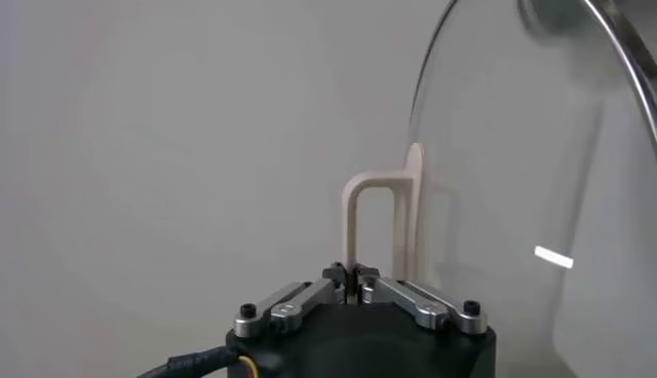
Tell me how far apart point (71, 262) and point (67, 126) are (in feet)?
0.837

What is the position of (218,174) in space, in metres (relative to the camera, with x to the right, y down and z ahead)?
(-0.195, -0.031, 0.580)

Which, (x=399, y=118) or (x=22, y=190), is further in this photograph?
(x=22, y=190)

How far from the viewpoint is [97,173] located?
0.591m

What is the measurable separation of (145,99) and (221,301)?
38.2cm

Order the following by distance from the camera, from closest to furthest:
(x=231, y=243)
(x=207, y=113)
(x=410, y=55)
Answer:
(x=410, y=55) < (x=207, y=113) < (x=231, y=243)

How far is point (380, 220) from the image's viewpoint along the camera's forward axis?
0.567m

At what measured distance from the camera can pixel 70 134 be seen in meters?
0.579

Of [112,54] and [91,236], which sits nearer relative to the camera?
[112,54]

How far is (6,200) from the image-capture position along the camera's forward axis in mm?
613

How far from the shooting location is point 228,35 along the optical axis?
20.84 inches

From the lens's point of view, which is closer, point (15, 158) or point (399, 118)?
point (399, 118)

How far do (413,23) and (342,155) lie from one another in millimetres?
226

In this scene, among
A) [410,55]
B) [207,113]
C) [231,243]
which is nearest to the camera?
[410,55]

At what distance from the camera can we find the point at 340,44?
0.519 metres

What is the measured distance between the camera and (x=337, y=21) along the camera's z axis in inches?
20.14

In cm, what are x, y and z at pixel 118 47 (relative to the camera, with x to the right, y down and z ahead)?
(-34.7, -23.5, 54.4)

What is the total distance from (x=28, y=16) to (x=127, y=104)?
195 mm

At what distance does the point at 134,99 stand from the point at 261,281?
1.252 feet

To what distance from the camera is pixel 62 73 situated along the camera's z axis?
55.6cm

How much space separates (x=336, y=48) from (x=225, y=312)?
1.666ft

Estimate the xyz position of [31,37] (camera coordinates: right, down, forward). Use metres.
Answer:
(-0.488, -0.251, 0.543)

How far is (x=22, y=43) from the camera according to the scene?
1.792 ft
